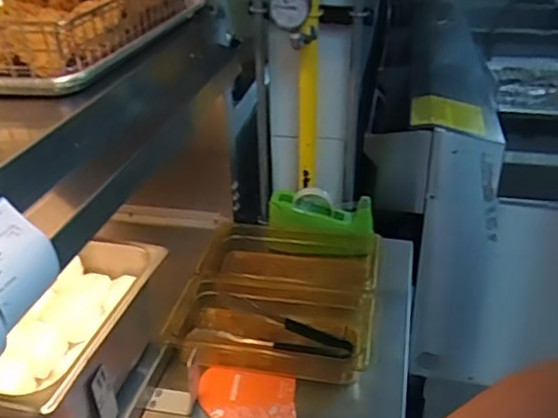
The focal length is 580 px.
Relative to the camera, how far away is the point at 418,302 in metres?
1.369

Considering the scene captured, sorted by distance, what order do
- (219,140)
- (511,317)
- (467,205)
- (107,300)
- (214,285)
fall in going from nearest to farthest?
(107,300), (214,285), (219,140), (467,205), (511,317)

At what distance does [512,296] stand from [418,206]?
33.4 centimetres

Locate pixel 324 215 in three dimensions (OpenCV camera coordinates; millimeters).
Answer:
(87, 13, 1127)

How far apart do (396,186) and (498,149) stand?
0.210 metres

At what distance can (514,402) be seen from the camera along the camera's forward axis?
41.6 centimetres

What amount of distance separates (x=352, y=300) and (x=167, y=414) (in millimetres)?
338

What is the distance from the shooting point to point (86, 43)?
66.2cm

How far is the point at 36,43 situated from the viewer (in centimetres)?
63.1

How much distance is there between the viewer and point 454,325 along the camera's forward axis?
4.570ft

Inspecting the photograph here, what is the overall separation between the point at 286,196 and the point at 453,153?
0.346 m

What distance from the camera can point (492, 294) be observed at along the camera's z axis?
4.434ft

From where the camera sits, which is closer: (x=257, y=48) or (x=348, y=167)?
(x=257, y=48)

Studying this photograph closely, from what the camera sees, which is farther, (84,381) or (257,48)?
(257,48)

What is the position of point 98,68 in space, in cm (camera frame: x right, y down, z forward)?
(-20.2, -15.7, 64.3)

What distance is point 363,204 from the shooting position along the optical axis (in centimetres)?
112.0

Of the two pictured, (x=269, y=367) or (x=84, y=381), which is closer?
(x=84, y=381)

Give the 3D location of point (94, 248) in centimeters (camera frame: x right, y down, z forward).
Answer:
(-27.7, 5.9, 86.5)

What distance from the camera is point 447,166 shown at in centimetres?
118.5

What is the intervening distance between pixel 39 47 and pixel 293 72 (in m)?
0.508

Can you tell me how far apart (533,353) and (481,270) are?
274 millimetres

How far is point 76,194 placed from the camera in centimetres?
106.6

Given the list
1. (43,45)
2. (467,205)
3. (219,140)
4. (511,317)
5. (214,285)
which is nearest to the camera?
(43,45)
